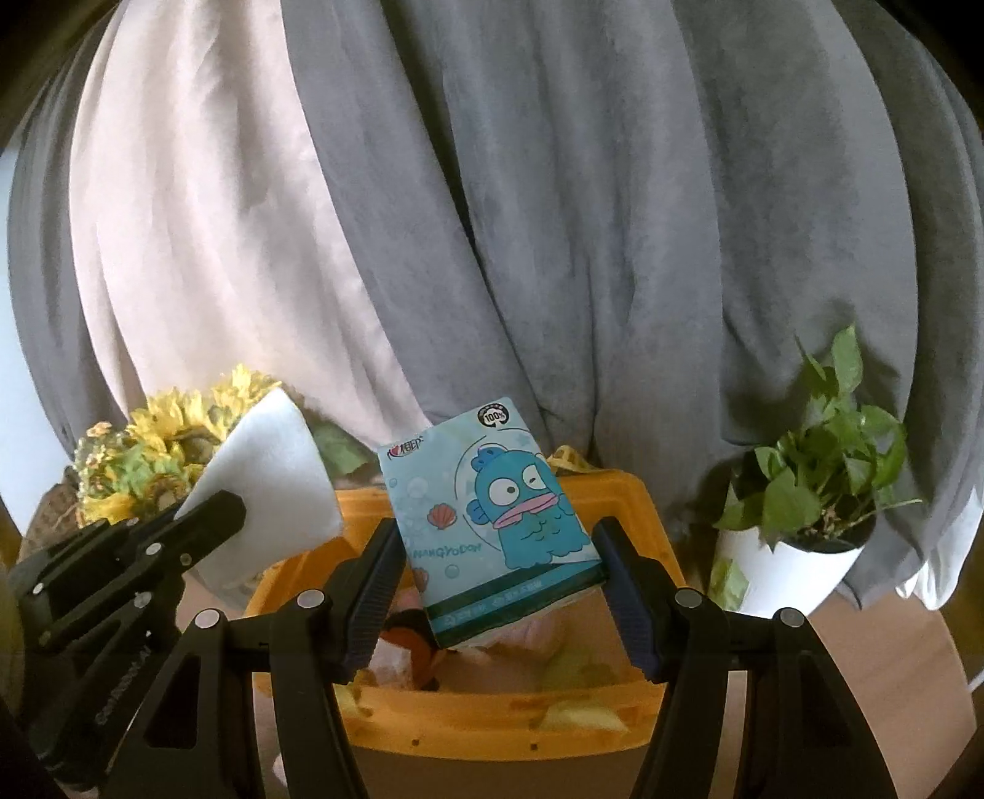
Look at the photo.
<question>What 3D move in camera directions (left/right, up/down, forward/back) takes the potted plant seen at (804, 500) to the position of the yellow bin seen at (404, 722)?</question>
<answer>22.6 cm to the left, then 11.0 cm down, then 1.6 cm back</answer>
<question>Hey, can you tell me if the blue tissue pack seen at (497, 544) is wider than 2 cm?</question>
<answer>Yes</answer>
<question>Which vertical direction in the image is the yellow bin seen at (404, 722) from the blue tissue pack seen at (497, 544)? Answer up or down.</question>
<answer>Down</answer>
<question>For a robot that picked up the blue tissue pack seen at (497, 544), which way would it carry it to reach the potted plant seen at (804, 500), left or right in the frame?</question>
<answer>Right</answer>
